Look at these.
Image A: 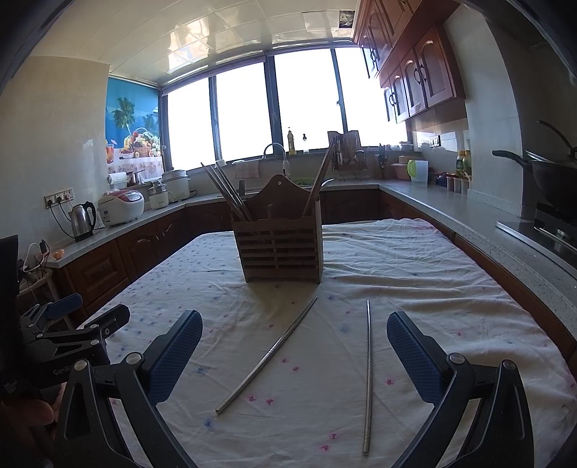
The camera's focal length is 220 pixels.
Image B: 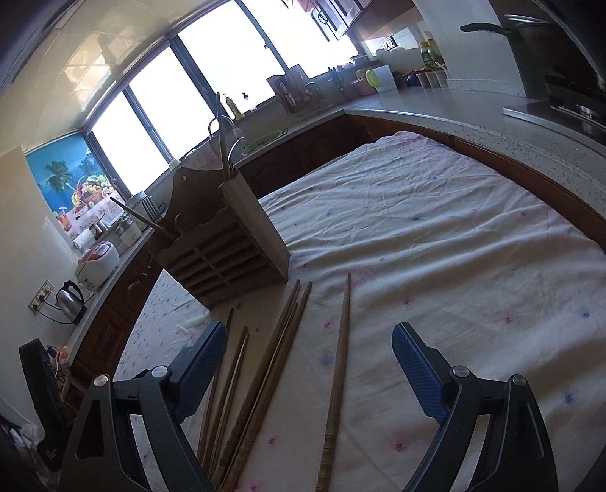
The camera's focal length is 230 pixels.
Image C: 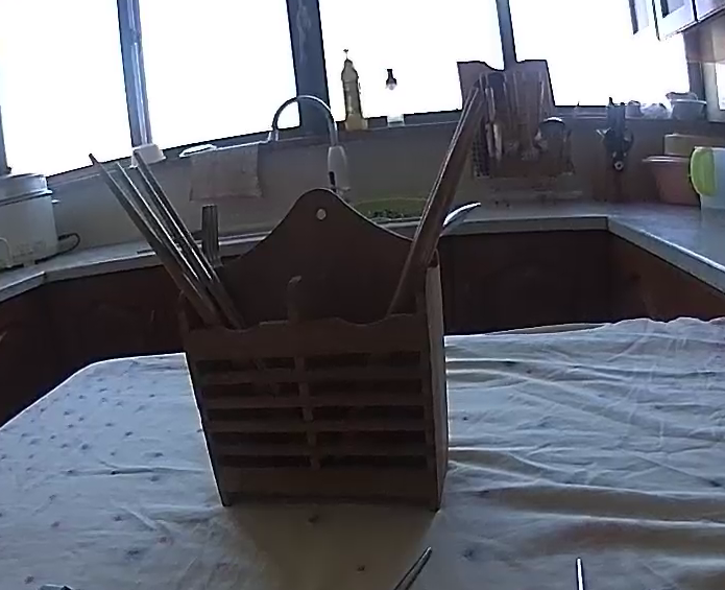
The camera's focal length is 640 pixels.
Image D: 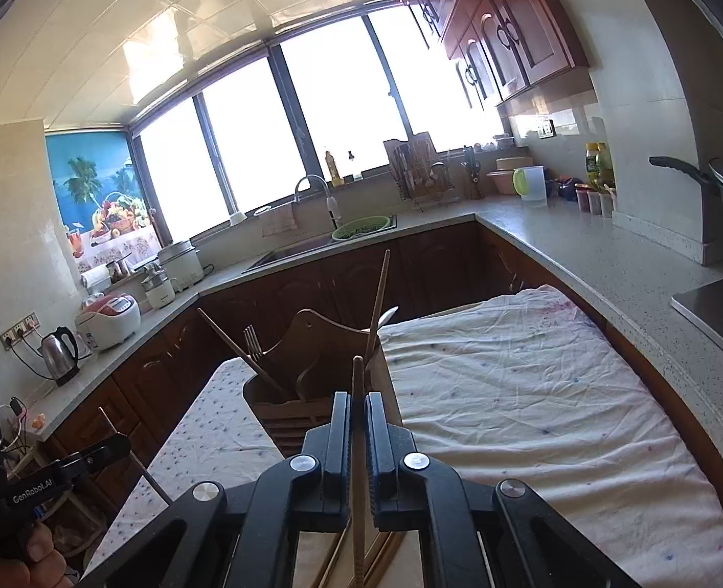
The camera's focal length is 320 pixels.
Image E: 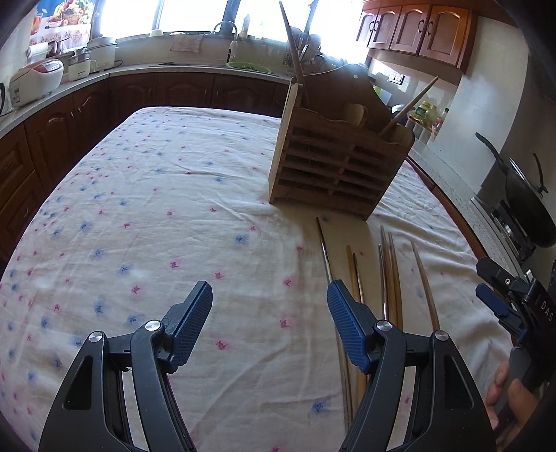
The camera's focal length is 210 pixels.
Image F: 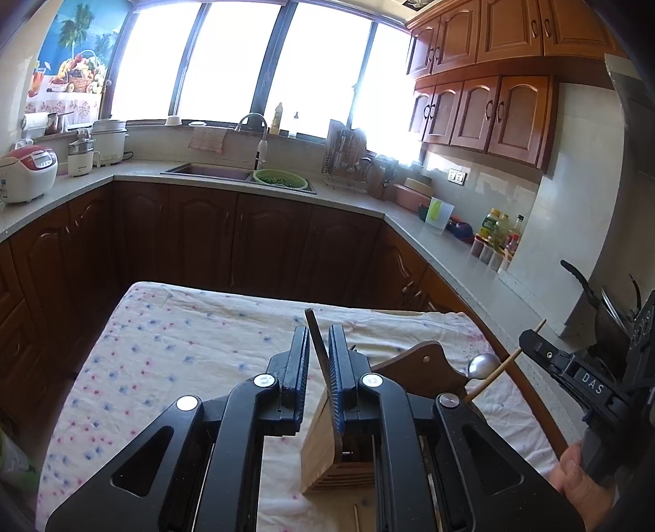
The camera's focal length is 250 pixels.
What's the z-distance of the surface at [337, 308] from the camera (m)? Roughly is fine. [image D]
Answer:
1.48 meters
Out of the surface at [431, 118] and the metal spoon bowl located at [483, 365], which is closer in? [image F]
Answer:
the metal spoon bowl located at [483, 365]
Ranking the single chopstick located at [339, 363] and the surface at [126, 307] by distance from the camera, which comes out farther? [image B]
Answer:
the surface at [126, 307]
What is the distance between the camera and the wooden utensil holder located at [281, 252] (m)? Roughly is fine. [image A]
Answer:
0.37 meters
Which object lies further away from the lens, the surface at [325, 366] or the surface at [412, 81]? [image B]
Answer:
the surface at [412, 81]
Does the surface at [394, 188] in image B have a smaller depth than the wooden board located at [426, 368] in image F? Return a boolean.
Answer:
false
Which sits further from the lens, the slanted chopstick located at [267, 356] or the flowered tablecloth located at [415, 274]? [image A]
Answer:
the flowered tablecloth
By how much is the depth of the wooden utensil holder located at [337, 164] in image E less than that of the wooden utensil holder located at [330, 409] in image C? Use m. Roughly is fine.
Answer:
0.15 meters
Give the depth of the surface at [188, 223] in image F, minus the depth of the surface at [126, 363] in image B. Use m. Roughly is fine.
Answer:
0.78 meters
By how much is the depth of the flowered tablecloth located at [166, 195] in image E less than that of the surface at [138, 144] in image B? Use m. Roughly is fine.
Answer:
1.40 meters
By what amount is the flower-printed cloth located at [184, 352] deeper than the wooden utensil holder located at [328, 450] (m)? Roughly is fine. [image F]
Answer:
0.17 meters
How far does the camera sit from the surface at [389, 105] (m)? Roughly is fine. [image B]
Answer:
0.62 meters
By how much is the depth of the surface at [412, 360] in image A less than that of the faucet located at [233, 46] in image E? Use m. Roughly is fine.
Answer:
1.04 meters
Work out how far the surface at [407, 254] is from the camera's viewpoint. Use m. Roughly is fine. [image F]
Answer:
0.96 meters
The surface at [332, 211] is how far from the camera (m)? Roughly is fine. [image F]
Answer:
1.18 meters
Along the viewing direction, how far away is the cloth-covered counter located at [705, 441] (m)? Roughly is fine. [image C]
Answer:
0.40 meters
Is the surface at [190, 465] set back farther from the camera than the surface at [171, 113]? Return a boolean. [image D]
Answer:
false
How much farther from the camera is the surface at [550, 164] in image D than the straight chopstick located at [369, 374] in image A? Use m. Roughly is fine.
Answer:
1.16 meters
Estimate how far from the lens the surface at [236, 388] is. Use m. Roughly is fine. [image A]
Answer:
0.19 meters
